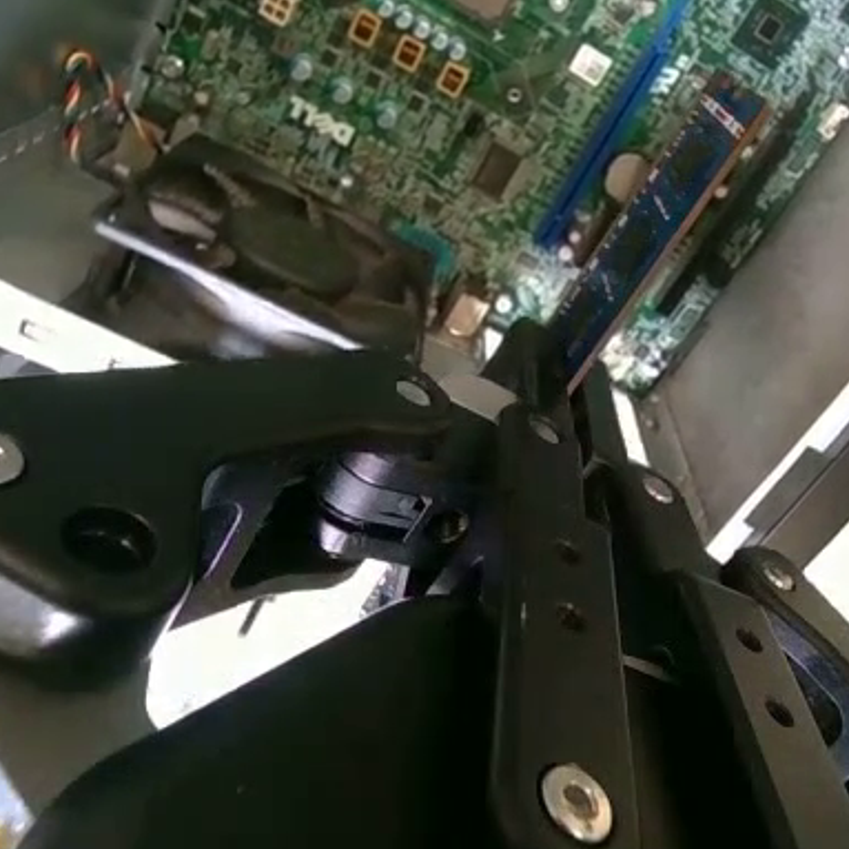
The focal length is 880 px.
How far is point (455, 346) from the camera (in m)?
0.355
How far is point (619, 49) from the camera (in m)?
0.333
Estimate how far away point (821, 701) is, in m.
0.103
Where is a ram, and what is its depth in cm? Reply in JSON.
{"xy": [666, 233], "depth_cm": 14.2}
